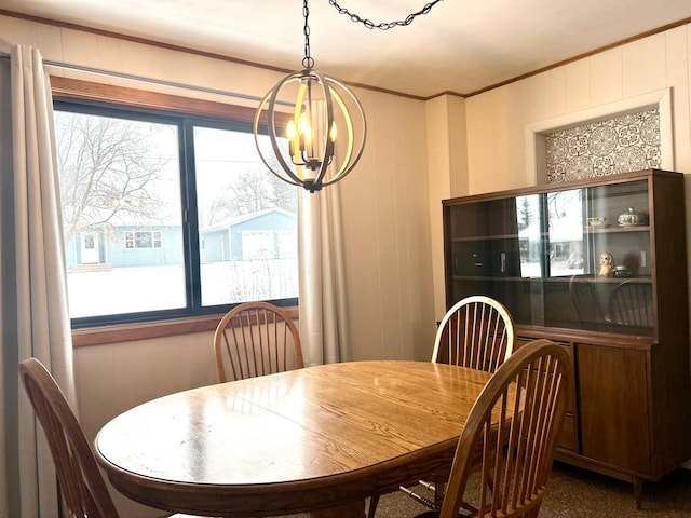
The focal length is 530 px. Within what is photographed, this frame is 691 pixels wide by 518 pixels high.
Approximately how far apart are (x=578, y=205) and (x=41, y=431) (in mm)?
2844

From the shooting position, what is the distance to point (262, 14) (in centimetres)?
247

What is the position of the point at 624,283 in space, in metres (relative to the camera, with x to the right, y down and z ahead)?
(1.45, 0.13, 2.73)

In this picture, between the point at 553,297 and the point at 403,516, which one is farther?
the point at 553,297

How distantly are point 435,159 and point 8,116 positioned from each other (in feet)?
8.66

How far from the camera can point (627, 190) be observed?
2.67 m

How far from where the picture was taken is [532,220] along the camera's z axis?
3148mm

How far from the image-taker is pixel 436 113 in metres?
3.82

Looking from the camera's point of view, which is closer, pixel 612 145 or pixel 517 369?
pixel 517 369

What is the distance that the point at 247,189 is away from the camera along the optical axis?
3170mm

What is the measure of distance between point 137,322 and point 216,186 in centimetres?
88

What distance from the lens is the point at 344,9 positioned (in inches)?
95.6

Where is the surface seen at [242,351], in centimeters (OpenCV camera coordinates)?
(-59, 53, 300)

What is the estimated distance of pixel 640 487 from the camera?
8.25 ft

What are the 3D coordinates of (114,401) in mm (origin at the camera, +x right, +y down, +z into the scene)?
(-1126, 699, 2572)

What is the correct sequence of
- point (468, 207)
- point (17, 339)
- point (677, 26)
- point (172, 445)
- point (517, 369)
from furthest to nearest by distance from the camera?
point (468, 207) → point (677, 26) → point (17, 339) → point (172, 445) → point (517, 369)

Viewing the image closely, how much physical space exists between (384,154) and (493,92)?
34.5 inches

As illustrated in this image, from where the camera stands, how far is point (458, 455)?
111cm

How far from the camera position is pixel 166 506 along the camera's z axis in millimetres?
1199

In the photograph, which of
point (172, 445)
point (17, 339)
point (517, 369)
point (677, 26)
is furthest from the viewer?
point (677, 26)

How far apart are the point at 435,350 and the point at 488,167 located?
174 cm

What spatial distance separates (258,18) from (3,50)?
112cm

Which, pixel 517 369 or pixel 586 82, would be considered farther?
pixel 586 82
